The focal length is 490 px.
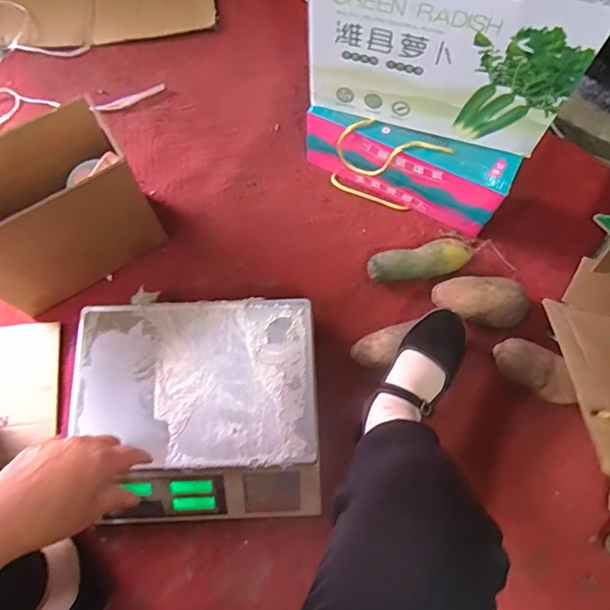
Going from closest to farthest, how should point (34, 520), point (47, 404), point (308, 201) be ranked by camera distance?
1. point (34, 520)
2. point (47, 404)
3. point (308, 201)

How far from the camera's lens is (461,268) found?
840 millimetres

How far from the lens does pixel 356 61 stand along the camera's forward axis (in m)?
0.688

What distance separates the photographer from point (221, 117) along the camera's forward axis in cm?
96.0

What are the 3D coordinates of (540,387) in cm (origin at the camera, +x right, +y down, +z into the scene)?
(35.5, 12.4, 74.4)

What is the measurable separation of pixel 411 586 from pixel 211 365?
0.428 metres

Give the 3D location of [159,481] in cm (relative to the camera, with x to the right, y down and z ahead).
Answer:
(-20.3, 24.6, 68.5)

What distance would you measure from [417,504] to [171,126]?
2.783 feet

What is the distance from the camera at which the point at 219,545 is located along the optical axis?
71.0 centimetres

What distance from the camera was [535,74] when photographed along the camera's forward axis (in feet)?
2.048

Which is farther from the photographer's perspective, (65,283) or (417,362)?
(65,283)

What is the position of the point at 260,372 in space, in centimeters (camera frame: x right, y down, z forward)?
(-6.3, 9.5, 69.1)

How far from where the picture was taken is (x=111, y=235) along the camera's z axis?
770mm

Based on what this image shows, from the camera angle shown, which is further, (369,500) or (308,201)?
(308,201)

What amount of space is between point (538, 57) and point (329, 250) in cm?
40.5

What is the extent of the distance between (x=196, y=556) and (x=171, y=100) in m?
0.824

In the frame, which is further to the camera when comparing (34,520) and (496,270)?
(496,270)

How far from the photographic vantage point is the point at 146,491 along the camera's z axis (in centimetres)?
67.9

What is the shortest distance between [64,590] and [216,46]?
0.992 meters

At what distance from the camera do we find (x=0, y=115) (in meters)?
0.971

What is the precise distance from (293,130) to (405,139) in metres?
0.252

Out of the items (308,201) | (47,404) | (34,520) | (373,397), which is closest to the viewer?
(34,520)

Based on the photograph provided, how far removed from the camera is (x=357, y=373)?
0.817 meters
